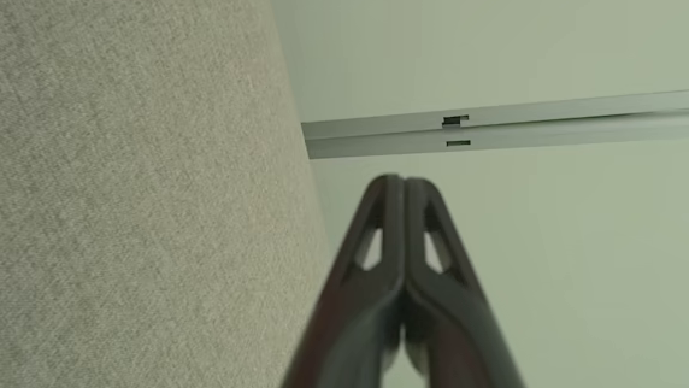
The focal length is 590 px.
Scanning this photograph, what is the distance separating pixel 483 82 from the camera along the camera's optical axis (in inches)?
28.19

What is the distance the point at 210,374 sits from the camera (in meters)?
0.271

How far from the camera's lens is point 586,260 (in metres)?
0.868

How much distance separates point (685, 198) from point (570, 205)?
0.506ft

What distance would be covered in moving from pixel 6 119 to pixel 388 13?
22.26 inches

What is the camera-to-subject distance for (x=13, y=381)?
0.168 meters

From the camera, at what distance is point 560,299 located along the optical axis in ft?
3.019

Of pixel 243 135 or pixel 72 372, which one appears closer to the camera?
pixel 72 372

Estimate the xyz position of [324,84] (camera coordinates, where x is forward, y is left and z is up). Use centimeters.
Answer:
(75.4, 2.5, 14.0)

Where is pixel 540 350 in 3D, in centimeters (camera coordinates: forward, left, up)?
(99.9, -33.4, -26.7)

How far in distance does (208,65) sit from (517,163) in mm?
589

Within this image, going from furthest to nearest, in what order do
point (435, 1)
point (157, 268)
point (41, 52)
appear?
point (435, 1) → point (157, 268) → point (41, 52)

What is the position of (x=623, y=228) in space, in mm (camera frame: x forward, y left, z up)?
(822, -399, -49)

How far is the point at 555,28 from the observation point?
2.160 feet

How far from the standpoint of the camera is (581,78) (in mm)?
692

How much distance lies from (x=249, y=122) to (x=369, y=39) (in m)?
0.417

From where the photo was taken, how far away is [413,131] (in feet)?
2.564

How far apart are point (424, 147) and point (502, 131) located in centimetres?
10.6

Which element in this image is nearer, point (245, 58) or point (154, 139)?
point (154, 139)

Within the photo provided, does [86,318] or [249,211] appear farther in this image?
[249,211]

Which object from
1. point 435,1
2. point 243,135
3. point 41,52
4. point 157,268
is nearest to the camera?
point 41,52

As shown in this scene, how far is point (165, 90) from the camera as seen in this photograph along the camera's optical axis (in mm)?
239

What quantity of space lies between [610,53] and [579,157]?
151mm
